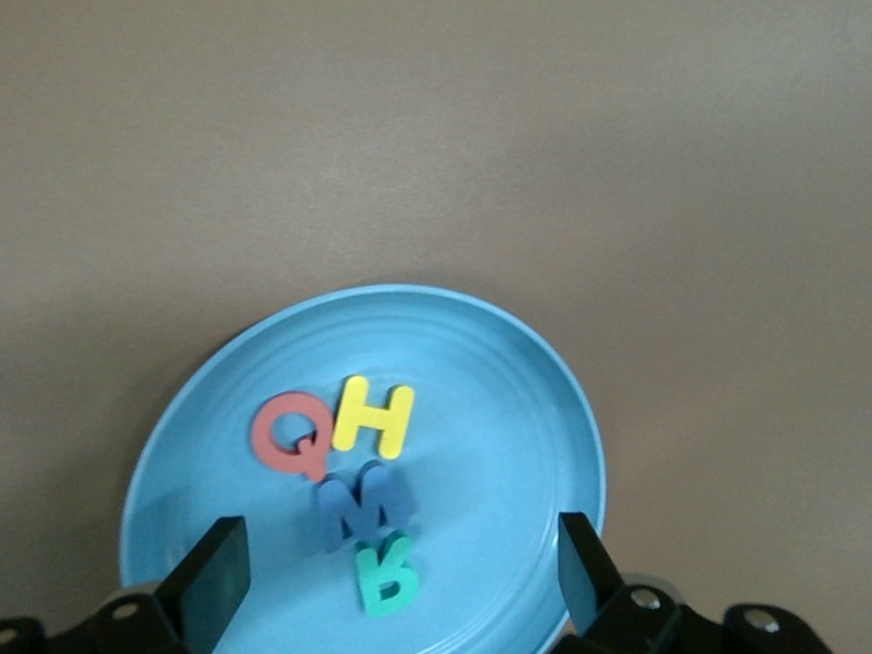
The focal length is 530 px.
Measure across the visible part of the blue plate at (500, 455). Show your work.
Real size: about 18.8 cm
Edges: (136, 469), (602, 469)
Size in pixels = 602 - 136 = 466 px
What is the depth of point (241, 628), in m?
0.215
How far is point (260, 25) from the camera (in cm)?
20.2
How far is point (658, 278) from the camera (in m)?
0.268
